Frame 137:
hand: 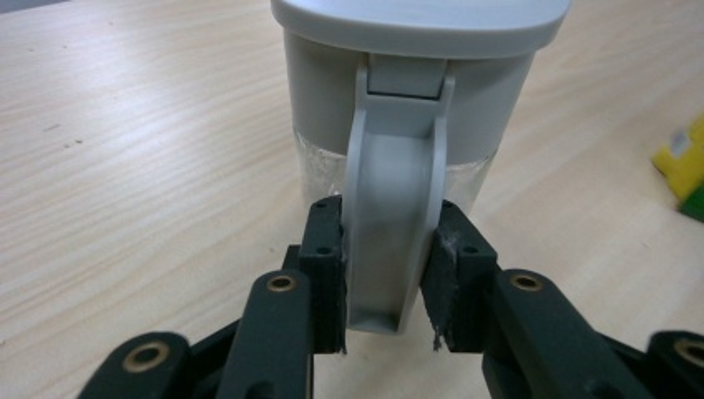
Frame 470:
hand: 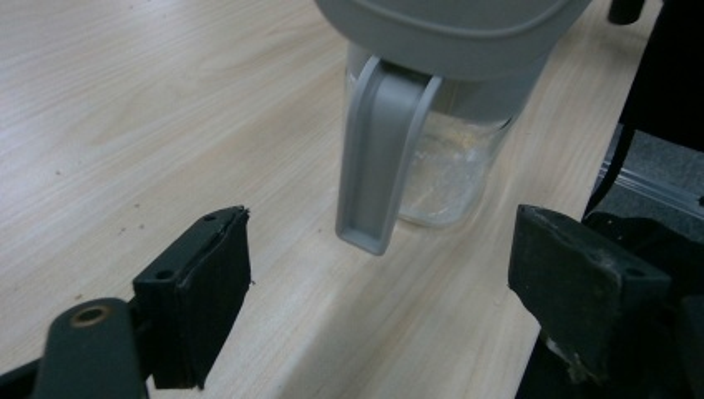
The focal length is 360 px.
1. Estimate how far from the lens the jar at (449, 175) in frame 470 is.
154 mm
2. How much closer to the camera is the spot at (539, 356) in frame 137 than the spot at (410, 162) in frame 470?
61 mm
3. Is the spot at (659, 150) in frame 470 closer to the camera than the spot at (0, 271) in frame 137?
No
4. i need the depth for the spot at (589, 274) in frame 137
166 mm
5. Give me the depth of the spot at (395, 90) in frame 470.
108 mm
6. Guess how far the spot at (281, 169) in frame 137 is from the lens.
206 mm
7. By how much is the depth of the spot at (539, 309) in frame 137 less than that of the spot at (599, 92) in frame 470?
215 mm
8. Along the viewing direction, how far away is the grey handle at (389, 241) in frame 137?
90 mm
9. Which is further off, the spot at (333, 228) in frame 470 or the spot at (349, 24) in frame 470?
The spot at (333, 228) in frame 470
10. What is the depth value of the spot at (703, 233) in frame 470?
1033 mm
